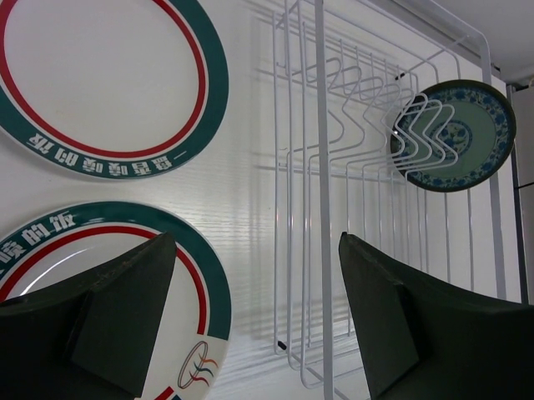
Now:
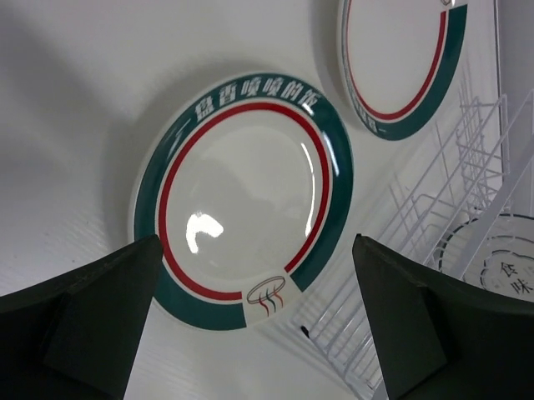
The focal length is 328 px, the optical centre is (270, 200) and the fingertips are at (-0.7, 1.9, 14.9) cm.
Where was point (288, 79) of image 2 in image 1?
[16, 235]
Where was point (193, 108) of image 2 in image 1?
out of view
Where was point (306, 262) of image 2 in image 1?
[213, 313]
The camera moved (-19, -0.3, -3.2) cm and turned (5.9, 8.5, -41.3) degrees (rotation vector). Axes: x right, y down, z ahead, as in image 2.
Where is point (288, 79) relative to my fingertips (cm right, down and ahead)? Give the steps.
In image 1: (16, 235)
Lens distortion: small
With the camera's turn undone = (16, 235) rotated by (-5.9, -8.5, 41.3) degrees = (-29, 56)
Shift in x = -29 - 288 = -317 px
Pixels from centre = -29 - 270 = -299 px
Depth = (focal length · move right - pixels from centre · move ahead) / shift = (328 · (-19) - (-299) · (-3.2)) / (-317) = (-6232 - 956.8) / (-317) = -7188.8 / (-317) = 22.7 cm
Right of the camera = (x - centre x) · depth / focal length = (288 - 270) · 22.7 / 328 = 1.2 cm
Down from the camera = (y - centre y) · depth / focal length = (79 - 200) · 22.7 / 328 = -8.4 cm
From the fingertips = (right, down, depth) - fingertips = (1.2, -8.4, 22.7) - (-0.7, 1.9, 14.9) = (1.9, -10.3, 7.8) cm
Is that point where the fingertips would close? no
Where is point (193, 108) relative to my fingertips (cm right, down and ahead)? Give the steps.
In image 1: out of view, so can't triangulate
Depth by eye ≈ 19.4 cm
Right of the camera = (x - centre x) · depth / focal length = (193 - 270) · 19.4 / 328 = -4.6 cm
Down from the camera = (y - centre y) · depth / focal length = (108 - 200) · 19.4 / 328 = -5.4 cm
From the fingertips = (right, down, depth) - fingertips = (-4.6, -5.4, 19.4) - (-0.7, 1.9, 14.9) = (-3.9, -7.3, 4.5) cm
Is that point where the fingertips would close? no
